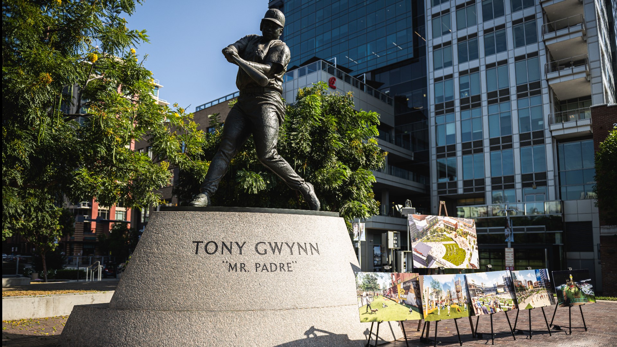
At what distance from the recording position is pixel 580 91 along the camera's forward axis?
36.7 metres

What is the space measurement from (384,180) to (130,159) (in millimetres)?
30889

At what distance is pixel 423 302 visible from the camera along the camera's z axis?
6887 mm

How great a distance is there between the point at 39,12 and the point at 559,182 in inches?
1425

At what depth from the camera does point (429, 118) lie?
42.6 m

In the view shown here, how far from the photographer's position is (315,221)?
23.4 ft

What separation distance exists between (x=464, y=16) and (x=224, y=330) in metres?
41.9

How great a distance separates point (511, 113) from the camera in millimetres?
37969

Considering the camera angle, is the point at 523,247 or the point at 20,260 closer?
the point at 523,247

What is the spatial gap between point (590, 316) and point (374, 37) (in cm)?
4338

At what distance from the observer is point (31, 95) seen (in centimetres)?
978

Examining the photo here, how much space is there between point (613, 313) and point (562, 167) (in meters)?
24.3

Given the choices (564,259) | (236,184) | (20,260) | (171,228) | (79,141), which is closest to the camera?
(171,228)

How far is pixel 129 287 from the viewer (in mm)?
6234

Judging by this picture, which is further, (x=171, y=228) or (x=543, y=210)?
(x=543, y=210)

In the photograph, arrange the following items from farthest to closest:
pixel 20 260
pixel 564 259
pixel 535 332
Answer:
pixel 20 260 > pixel 564 259 > pixel 535 332

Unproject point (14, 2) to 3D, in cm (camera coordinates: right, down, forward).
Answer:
(-555, -323, 866)

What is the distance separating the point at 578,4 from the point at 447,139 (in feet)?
47.2

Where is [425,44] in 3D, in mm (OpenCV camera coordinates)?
(12102, -13364, 47281)

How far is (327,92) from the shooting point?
25469 mm

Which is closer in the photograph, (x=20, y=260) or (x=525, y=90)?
(x=525, y=90)

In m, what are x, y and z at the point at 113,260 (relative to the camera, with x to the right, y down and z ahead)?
(-19.01, 8.48, 44.62)

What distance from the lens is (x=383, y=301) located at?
21.5 ft
